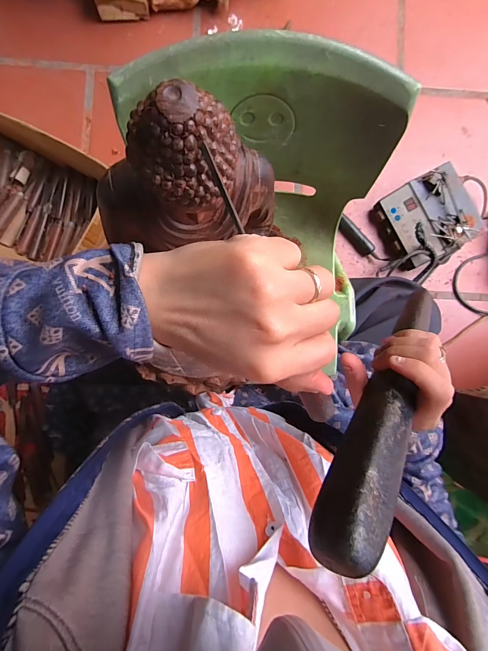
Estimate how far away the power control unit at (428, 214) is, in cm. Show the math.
Edges: (381, 241), (470, 195)
Real span ≈ 22.6 cm
Span in the image = sqrt((470 - 381)^2 + (241 - 195)^2) = 100 px
Focal length ≈ 320 px
Distance = focal length * real span / span in the image = 320 * 22.6 / 100 = 72.3 cm
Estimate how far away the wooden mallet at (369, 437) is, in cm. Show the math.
Edges: (431, 297), (329, 570)
Real span ≈ 23.1 cm
Span in the image = sqrt((431 - 329)^2 + (570 - 297)^2) = 291 px
Distance = focal length * real span / span in the image = 320 * 23.1 / 291 = 25.4 cm
